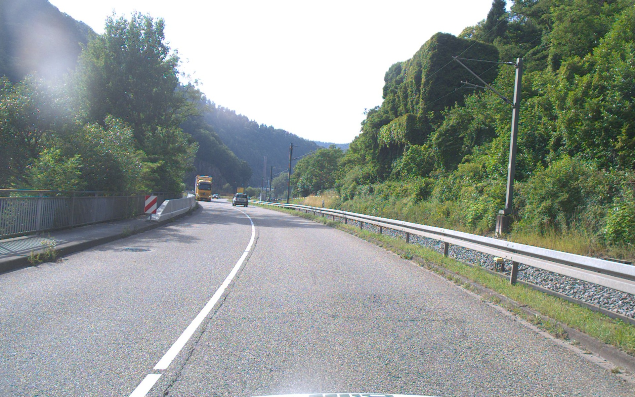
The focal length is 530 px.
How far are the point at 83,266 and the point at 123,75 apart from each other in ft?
114

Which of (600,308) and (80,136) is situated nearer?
(600,308)

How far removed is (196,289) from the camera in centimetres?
871

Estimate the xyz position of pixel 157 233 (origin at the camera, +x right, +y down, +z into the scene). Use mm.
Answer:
(-6302, 1368, 20331)

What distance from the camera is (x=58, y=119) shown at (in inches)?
818

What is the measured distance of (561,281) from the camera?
32.9ft

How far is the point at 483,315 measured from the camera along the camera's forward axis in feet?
23.3

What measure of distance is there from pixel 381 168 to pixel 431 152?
2237 centimetres

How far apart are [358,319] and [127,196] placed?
19817 millimetres

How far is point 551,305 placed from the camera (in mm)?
7153

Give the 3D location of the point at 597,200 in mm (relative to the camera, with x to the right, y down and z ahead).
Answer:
(9558, 188, 18559)

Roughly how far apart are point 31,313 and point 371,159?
59917 millimetres

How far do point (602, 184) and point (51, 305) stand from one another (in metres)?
17.4

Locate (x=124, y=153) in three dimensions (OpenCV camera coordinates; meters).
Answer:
(-8.37, -1.67, 22.60)

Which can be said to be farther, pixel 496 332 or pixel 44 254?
pixel 44 254

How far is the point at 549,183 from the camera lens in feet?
67.5

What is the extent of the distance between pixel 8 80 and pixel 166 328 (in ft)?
59.1

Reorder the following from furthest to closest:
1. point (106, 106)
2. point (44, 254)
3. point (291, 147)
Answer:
point (291, 147) → point (106, 106) → point (44, 254)

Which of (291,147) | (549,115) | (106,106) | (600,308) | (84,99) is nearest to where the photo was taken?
(600,308)

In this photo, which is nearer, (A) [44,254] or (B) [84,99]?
(A) [44,254]

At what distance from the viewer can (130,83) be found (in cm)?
4251

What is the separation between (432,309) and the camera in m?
7.49

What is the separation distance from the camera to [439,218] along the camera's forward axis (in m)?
29.4
